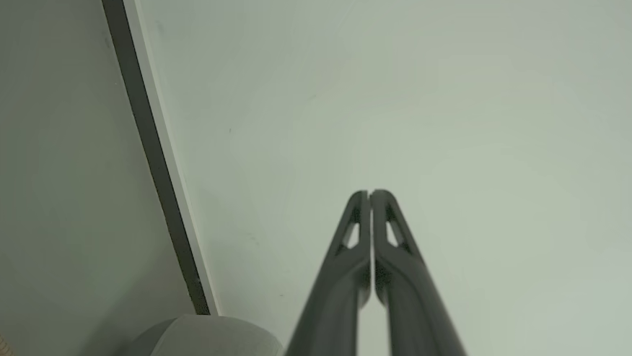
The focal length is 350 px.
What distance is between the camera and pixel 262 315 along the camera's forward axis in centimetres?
104.4

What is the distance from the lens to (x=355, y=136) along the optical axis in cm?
73.6

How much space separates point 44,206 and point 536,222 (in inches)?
37.46

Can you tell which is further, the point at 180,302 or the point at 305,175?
the point at 180,302

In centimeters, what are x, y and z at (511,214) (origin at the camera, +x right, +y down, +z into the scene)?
(45.4, 8.6, 76.5)

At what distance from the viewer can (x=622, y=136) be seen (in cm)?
63.4

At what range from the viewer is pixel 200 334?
713 millimetres

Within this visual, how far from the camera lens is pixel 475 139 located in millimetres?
694

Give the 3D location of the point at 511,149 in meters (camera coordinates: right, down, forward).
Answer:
(0.412, -0.060, 0.691)

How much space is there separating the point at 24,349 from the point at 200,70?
53.4 cm

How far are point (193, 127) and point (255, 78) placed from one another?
0.18 m

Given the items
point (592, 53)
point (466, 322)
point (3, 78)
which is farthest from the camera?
point (466, 322)

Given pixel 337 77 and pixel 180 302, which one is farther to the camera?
pixel 180 302

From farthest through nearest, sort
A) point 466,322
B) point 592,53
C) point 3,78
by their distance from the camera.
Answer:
point 466,322
point 592,53
point 3,78

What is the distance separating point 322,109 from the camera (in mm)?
718

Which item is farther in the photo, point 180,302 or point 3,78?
point 180,302

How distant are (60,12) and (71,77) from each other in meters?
0.10

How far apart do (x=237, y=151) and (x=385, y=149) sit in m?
0.32

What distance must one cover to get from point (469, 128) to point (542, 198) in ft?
0.83

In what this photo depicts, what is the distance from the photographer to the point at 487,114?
2.185 feet

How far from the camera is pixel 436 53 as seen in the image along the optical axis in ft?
2.06

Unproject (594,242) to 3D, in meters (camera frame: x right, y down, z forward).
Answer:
(0.671, 0.157, 0.760)

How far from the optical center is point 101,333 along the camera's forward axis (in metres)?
0.72
